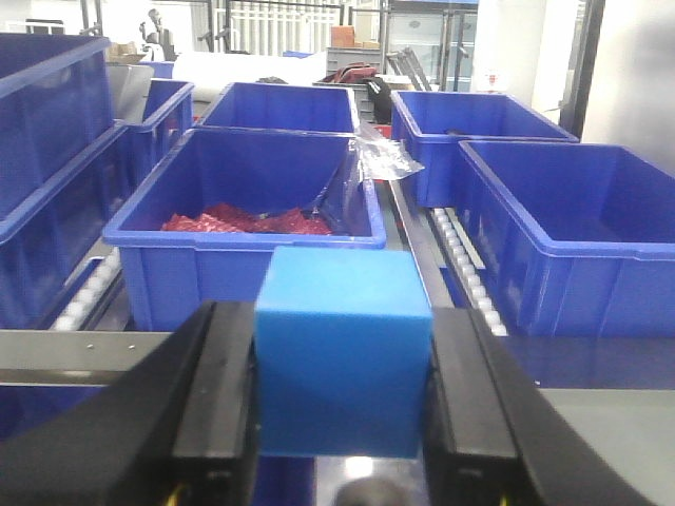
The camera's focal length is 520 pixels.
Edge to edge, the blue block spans 3 cm.
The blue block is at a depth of 10 cm.
